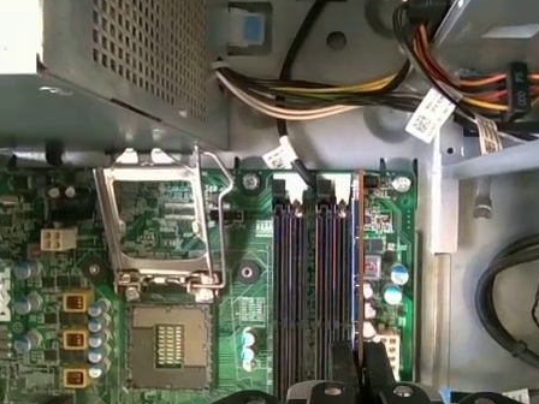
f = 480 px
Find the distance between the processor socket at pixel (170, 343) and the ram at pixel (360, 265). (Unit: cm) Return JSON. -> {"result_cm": 10.1}
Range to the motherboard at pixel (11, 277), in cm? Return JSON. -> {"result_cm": 23.3}
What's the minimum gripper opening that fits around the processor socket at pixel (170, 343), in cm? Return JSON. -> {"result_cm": 4.0}
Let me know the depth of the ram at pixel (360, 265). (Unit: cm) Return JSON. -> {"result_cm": 22.1}
